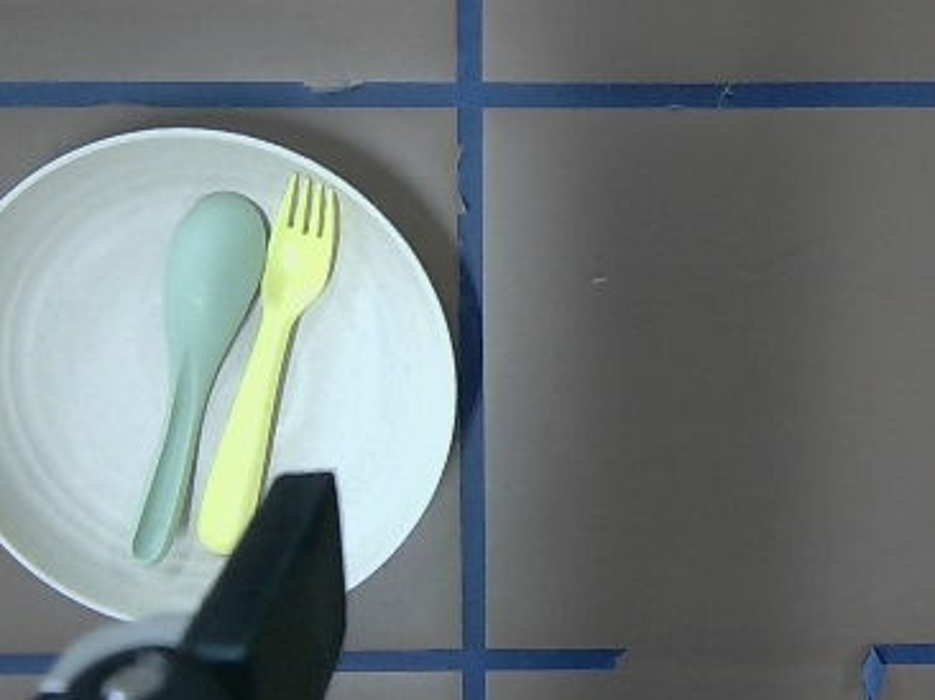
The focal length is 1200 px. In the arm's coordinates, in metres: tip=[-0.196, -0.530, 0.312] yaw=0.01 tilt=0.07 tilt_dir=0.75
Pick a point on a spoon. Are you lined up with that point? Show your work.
Spoon: at (218, 251)
Going straight down, the gripper lands at: (616, 184)
Offset right in the image ≈ -0.153 m
Offset up in the image ≈ -0.022 m
Image right, in the arm's axes = (cos(yaw), sin(yaw)) = (cos(0.01), sin(0.01)) = (1.000, 0.010)
Image up, in the arm's axes = (-sin(yaw), cos(yaw)) = (-0.010, 1.000)
Move = offset right × image right + offset up × image up = -0.153 × (1.000, 0.010) + (-0.022) × (-0.010, 1.000) = (-0.153, -0.024) m
Target = tip + move = (-0.196, -0.530) + (-0.153, -0.024) = (-0.349, -0.554) m
Distance to move = √((-0.153)² + (-0.024)²) = 0.155 m
Lined up (within 0.02 m)? 0.155 ≥ 0.02, so no
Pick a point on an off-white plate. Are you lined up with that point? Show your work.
Off-white plate: at (47, 341)
Going straight down, the gripper lands at: (616, 184)
Offset right in the image ≈ -0.226 m
Offset up in the image ≈ -0.059 m
Image right, in the arm's axes = (cos(yaw), sin(yaw)) = (cos(0.01), sin(0.01)) = (1.000, 0.010)
Image up, in the arm's axes = (-sin(yaw), cos(yaw)) = (-0.010, 1.000)
Move = offset right × image right + offset up × image up = -0.226 × (1.000, 0.010) + (-0.059) × (-0.010, 1.000) = (-0.225, -0.061) m
Target = tip + move = (-0.196, -0.530) + (-0.225, -0.061) = (-0.421, -0.591) m
Distance to move = √((-0.225)² + (-0.061)²) = 0.233 m
Lined up (within 0.02 m)? 0.233 ≥ 0.02, so no
